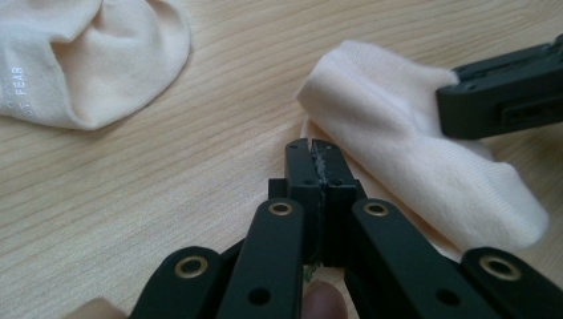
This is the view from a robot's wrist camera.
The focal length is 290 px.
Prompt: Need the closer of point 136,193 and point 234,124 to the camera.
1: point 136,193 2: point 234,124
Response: 1

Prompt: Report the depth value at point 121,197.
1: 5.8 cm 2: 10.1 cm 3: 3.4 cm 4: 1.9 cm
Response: 2

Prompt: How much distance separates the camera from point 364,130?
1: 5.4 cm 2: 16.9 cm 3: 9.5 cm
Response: 3

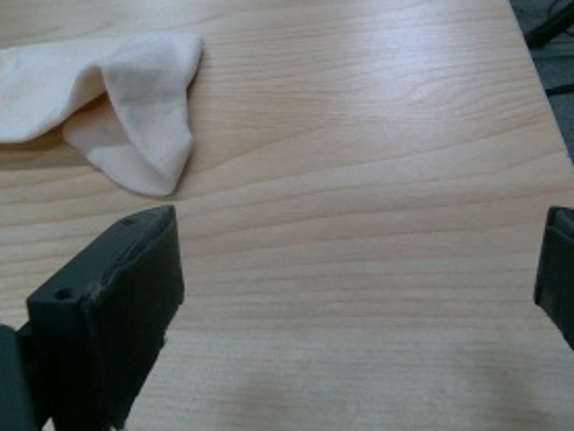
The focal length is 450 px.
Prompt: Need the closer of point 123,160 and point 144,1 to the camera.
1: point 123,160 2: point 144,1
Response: 1

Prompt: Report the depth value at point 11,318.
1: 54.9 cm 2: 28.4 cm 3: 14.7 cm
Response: 3

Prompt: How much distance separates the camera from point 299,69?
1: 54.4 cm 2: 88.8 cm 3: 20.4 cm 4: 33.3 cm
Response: 3

